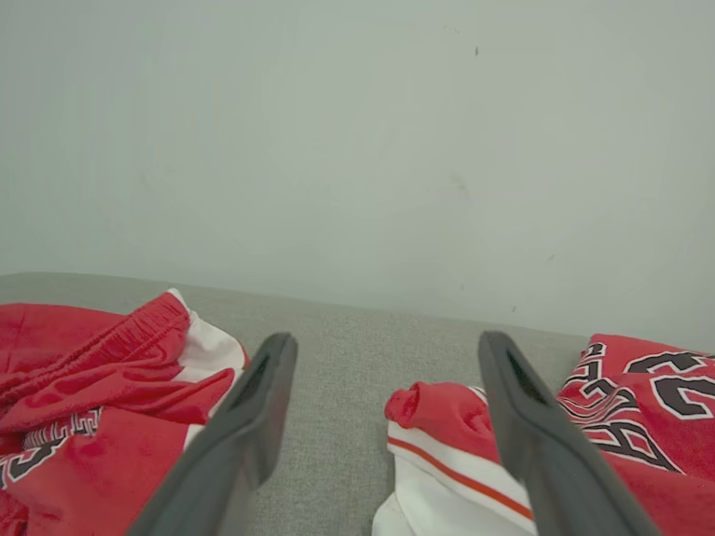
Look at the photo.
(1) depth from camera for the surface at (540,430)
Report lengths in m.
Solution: roughly 0.072 meters
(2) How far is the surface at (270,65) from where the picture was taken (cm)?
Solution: roughly 46.5 centimeters
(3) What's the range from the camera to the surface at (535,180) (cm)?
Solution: roughly 52.7 centimeters
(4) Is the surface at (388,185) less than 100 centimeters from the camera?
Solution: yep
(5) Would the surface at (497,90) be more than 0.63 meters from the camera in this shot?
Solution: nope
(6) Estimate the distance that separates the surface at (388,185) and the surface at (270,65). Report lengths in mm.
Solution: roughly 172 millimeters
